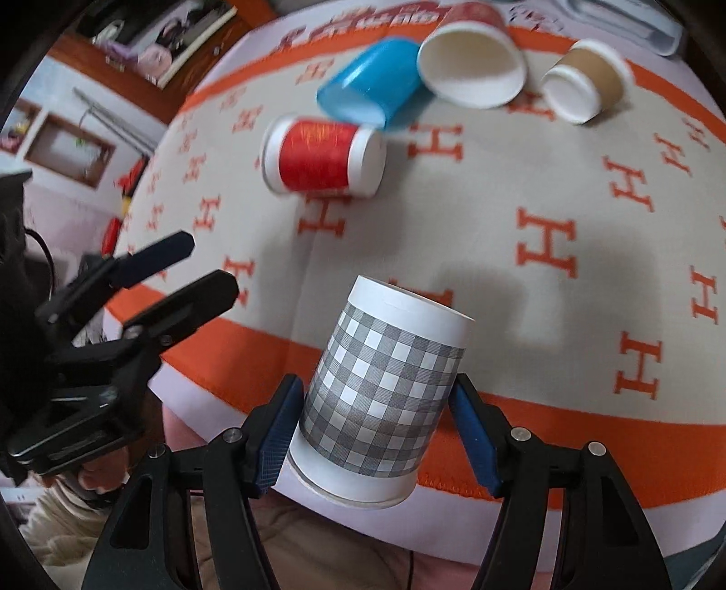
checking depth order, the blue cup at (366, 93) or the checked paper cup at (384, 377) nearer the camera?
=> the checked paper cup
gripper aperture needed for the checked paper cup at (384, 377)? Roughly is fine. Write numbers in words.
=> five centimetres
